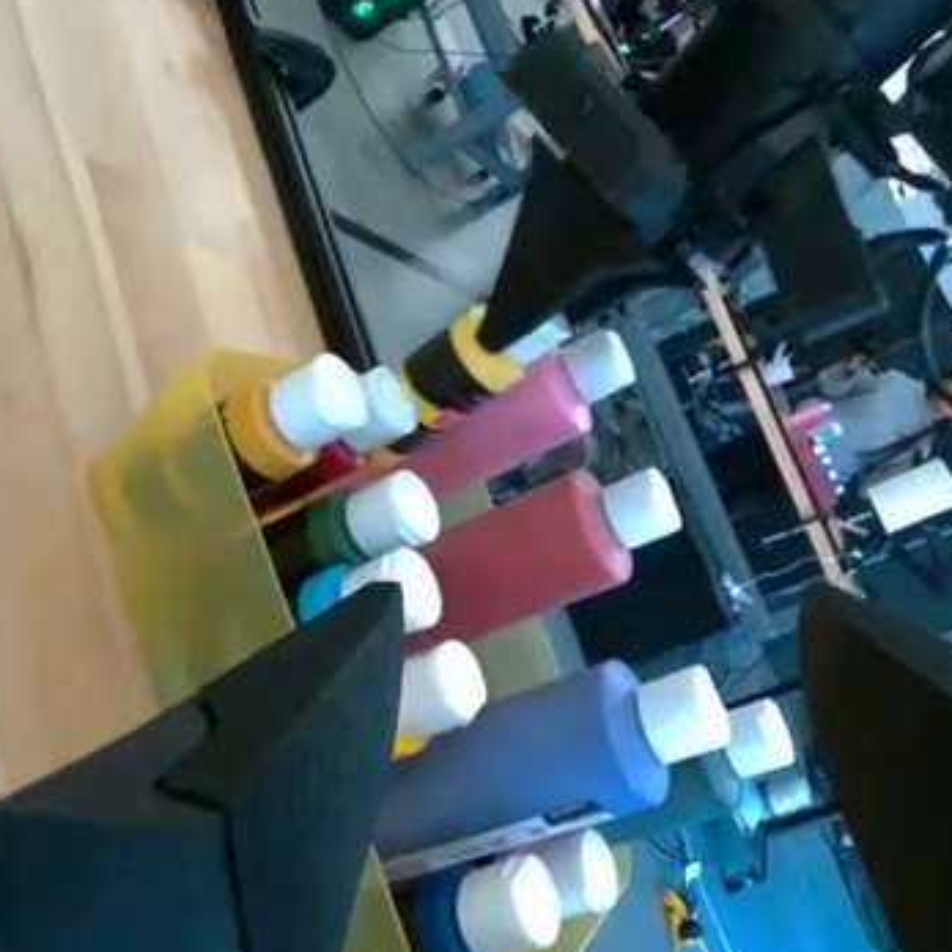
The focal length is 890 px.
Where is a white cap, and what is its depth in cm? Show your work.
Position in the image: (681, 711)
Opposite edges: (669, 674), (696, 755)
Size in the image = √((696 − 669)² + (755 − 674)²) = 85 px
True size ≈ 2.8 cm
Distance from the camera = focal length × true size / size in the image = 890 × 2.8 / 85 = 29.3 cm
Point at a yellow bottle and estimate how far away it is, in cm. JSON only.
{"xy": [443, 692], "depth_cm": 28.0}
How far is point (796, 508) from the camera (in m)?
2.886
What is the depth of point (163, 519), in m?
0.299
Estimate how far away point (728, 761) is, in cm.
36.3
